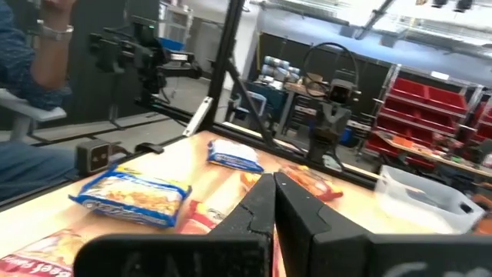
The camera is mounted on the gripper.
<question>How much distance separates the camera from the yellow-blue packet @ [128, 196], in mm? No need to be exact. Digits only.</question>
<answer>326</answer>
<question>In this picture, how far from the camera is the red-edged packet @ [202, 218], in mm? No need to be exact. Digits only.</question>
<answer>335</answer>
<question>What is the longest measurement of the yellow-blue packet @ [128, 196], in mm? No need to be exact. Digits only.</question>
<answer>129</answer>
